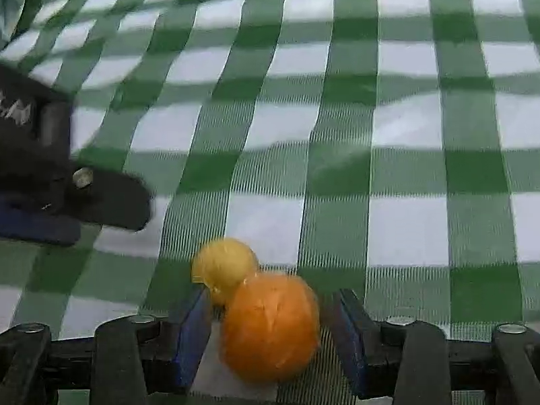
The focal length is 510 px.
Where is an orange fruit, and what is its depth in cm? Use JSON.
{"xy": [270, 332], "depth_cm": 15.7}
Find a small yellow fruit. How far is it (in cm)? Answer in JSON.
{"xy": [225, 262], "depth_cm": 18.5}
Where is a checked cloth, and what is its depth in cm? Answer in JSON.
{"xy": [453, 21], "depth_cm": 27.8}
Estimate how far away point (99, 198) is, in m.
0.133
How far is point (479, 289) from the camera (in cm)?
17.4
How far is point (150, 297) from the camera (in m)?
0.199
